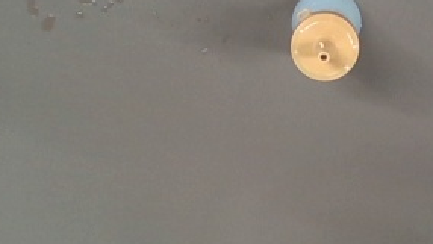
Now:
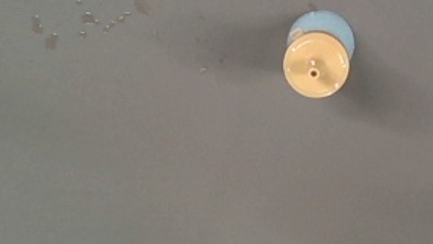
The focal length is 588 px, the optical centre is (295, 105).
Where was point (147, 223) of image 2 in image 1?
[151, 207]
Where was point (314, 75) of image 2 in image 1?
[323, 58]
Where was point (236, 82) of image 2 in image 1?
[240, 63]
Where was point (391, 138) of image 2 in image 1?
[399, 118]
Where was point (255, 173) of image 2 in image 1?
[260, 155]
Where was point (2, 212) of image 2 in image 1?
[3, 198]
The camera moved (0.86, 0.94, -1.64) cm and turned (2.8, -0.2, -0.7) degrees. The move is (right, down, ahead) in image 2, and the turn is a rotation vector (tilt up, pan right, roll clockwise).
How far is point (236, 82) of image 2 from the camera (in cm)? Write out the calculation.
In image 1: (240, 63)
Lens distortion: small
Without the rotation = (240, 63) rotated by (-2.8, 0.2, 0.7) degrees = (243, 91)
Disparity in y = 91 − 82 = 9 px, too small to triangulate
Depth ≈ 63.9 cm
